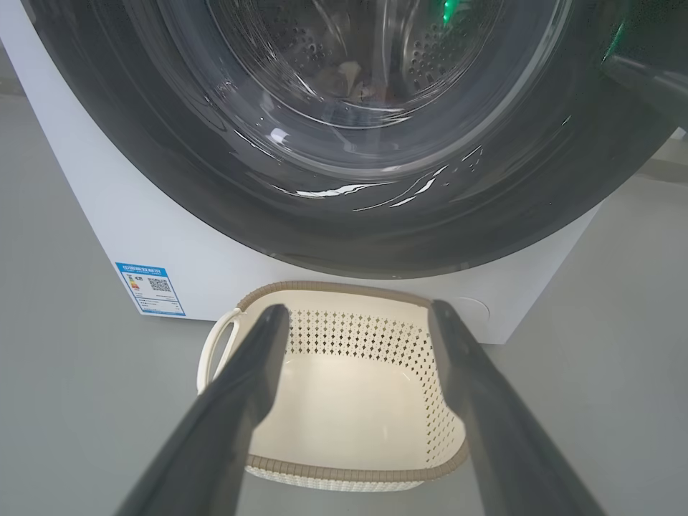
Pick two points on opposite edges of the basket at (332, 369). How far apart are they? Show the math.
Real size ≈ 22.3 cm
Edges: (332, 284), (332, 489)
Size in pixels = 489 - 284 = 205 px
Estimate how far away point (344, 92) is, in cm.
32.8
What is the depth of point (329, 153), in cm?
34.6
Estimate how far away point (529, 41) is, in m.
0.275
